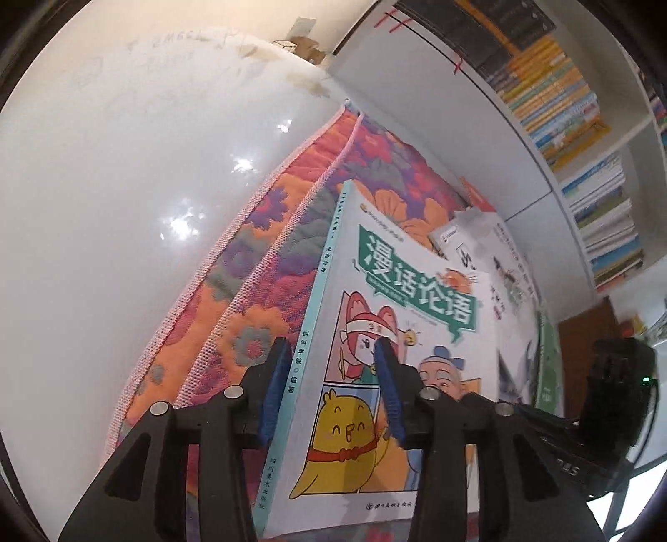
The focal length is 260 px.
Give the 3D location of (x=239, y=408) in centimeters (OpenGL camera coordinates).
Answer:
(-2.9, -4.1, -6.9)

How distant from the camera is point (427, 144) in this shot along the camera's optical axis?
1.409 feet

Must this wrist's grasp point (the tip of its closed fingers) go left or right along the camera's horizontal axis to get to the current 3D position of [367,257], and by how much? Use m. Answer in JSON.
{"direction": "right", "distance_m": 0.024}

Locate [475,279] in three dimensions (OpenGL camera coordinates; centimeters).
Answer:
(15.6, -0.2, -24.6)

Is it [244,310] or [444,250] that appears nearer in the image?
[244,310]

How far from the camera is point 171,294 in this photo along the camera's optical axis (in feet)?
0.364

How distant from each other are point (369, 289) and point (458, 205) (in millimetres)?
280

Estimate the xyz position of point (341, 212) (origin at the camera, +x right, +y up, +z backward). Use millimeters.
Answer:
(7, 46, -177)

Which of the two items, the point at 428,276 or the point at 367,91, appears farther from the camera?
the point at 367,91

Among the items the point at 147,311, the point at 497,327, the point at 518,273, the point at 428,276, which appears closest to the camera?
the point at 147,311

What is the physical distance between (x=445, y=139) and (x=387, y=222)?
34.8 cm

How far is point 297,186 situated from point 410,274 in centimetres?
10.7

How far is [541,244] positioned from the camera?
0.489m

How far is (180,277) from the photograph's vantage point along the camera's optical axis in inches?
4.59

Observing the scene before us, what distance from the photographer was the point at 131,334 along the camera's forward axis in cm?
9.2

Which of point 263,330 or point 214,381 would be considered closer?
point 214,381

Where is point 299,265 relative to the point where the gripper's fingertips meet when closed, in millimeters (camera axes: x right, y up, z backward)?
(-19, 42, -23)

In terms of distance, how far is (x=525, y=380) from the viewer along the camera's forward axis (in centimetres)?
25.0

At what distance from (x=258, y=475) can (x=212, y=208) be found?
0.152 m

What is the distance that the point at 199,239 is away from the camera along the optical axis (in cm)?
13.1

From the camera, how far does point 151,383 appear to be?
0.088 metres

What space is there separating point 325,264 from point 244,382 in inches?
3.36

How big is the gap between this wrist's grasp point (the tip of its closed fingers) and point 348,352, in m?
0.010

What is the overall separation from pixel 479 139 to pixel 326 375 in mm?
500

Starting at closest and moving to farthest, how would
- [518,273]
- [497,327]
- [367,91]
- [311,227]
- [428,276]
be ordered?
[311,227]
[428,276]
[497,327]
[518,273]
[367,91]

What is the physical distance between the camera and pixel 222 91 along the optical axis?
0.652 feet

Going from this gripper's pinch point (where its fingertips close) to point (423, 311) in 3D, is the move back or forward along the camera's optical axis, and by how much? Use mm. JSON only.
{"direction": "forward", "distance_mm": 44}
